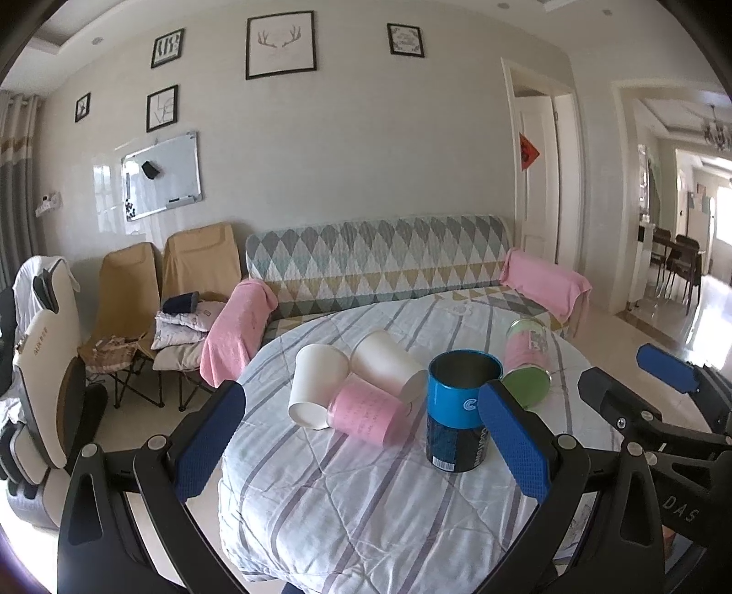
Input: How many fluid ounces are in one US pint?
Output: One US pint is 16 US fluid ounces.
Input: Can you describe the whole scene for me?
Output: A cloth-covered table with several cups and cylindrical containers on it stands in a bright living room, with black gripper jaws with blue pads in the foreground. Behind the table is a long sofa with a diamond pattern, beside two tan folding chairs. Framed pictures and a small whiteboard hang on the pale wall, and an open doorway on the right leads to another room.
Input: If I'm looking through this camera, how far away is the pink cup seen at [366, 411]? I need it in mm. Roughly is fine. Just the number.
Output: 255
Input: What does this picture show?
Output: It shows robot gripper jaws in front of a table holding several cups and containers in a living room.
